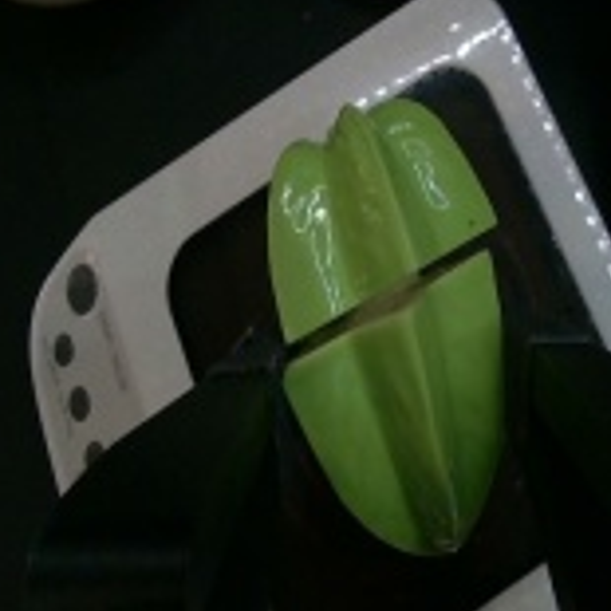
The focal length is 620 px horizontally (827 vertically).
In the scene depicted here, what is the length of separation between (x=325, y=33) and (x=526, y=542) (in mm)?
153

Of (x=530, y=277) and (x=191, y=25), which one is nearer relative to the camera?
(x=530, y=277)

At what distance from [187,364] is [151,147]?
0.08m

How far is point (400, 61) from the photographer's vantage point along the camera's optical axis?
0.20 metres

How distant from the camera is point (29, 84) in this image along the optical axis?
257 millimetres

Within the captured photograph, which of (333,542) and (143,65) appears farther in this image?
(143,65)

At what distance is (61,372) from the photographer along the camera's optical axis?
0.21 m

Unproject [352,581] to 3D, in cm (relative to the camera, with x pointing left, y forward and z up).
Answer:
(-1.4, 18.3, -6.0)

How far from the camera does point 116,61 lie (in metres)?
0.25

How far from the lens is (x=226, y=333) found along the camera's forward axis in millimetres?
199

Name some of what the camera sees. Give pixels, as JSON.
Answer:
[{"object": "small yellow-green ridged plastic starfruit", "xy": [384, 325]}]

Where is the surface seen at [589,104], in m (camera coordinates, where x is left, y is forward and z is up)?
(-0.099, 0.205, 0.053)

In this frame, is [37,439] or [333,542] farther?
[37,439]

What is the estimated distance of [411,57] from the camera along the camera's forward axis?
0.643 ft

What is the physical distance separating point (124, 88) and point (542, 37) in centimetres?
16.1

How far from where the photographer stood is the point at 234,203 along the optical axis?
7.96 inches

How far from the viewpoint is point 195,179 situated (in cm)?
20.5

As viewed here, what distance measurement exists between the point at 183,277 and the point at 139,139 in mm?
63
